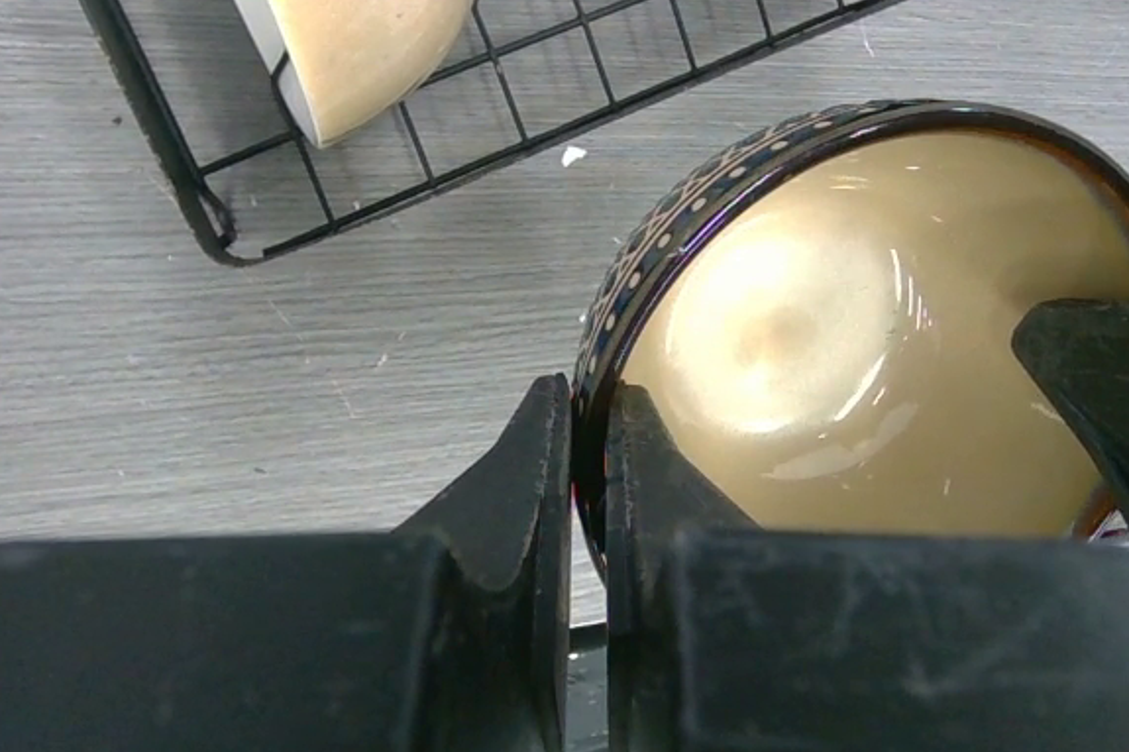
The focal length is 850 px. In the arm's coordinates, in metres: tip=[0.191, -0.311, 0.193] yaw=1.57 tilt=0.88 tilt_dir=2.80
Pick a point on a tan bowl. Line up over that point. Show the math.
Tan bowl: pixel (833, 271)
Where the gripper would land: (411, 325)
Error right in the image ≈ 0.059 m
Error up in the image ≈ 0.023 m
Image right, in the arm's axes = (cos(yaw), sin(yaw)) = (cos(1.57), sin(1.57)) = (0.001, 1.000)
Image up, in the arm's axes = (-sin(yaw), cos(yaw)) = (-1.000, 0.001)
Move = error right · image right + error up · image up = 0.059 · (0.001, 1.000) + 0.023 · (-1.000, 0.001) = (-0.023, 0.059) m
Goal = tip + move = (0.191, -0.311) + (-0.023, 0.059) = (0.168, -0.252) m
Distance to move = √((-0.023)² + 0.059²) = 0.063 m
Lined up before moving (within 0.02 m)? 0.063 ≥ 0.02, so no
